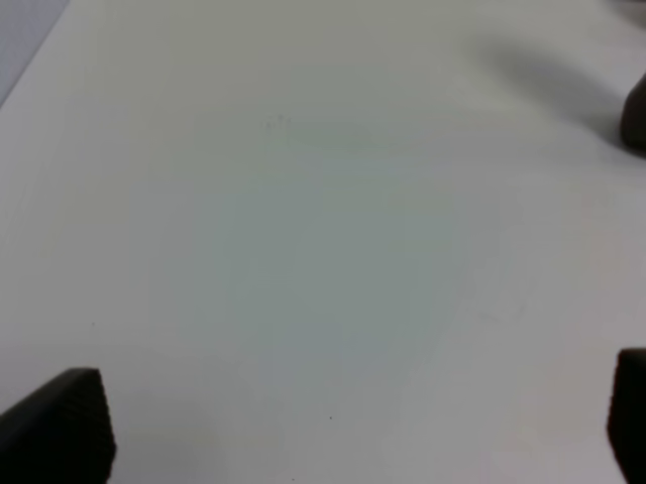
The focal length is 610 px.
How much distance lies between the spot at pixel <202, 342> and the spot at pixel <373, 160>, point to point (millimetres)? A rough figure will do. Say it as you would aloud.
=> one hundred ninety-four millimetres
How much distance lies between the spot at pixel <94, 178> and the spot at pixel <428, 186>, point to point (millimetres)? A rough figure will do. Say it as you would aloud.
=> two hundred forty-three millimetres
How much distance lies between the spot at pixel <621, 65> and the spot at pixel <144, 439>, point to point (millimetres)? A rough figure will do. Say it as you would aloud.
=> five hundred two millimetres
what is distance of the spot at pixel <202, 342> to the camera
(Unit: millimetres) A rough figure will do. Say it as you would aloud.
=> three hundred sixty-four millimetres
Could you estimate how far the spot at pixel <144, 439> is from the camera (millimetres)? A rough figure will do. Say it as you would aloud.
=> three hundred twenty-six millimetres
Can you tell how far the spot at pixel <428, 186> is from the camera (millimetres)? A rough figure will do. Say it as you would aloud.
=> four hundred fifty-two millimetres
i need the depth for the spot at pixel <373, 160>
(Unit: millimetres) A rough figure will do. Say it as you would aloud.
=> four hundred sixty-seven millimetres
Say the depth of the spot at pixel <94, 178>. (Unit: millimetres) A rough figure will do. Say it as you would aloud.
=> four hundred forty-four millimetres
